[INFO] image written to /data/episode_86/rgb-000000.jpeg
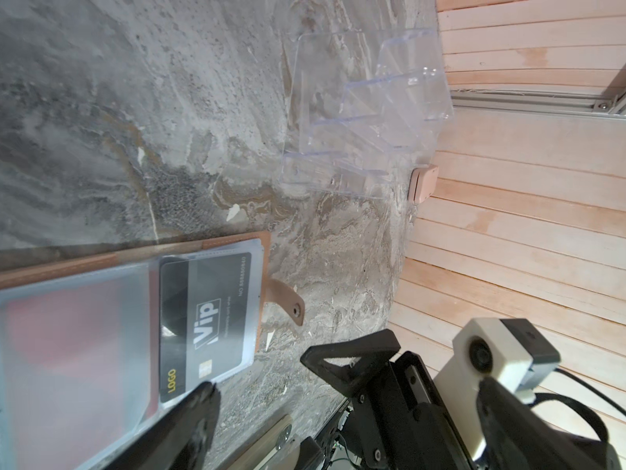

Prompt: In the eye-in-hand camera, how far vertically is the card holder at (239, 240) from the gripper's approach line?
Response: up 3 mm

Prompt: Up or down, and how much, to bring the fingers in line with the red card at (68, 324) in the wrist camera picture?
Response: up 6 mm

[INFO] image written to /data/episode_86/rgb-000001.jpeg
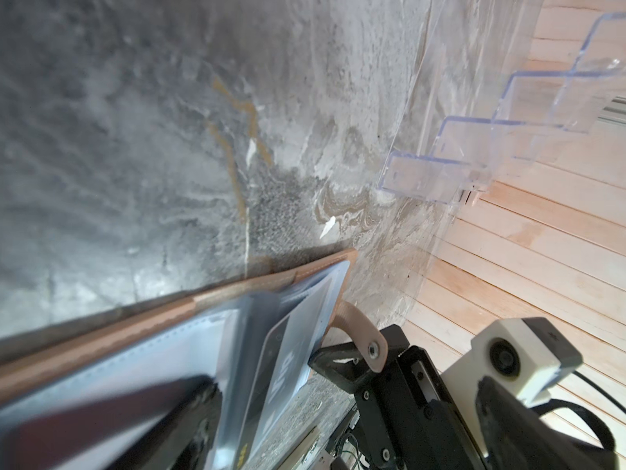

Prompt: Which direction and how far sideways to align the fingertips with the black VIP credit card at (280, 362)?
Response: left 33 mm

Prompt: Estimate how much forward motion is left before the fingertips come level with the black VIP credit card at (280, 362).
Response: 30 mm

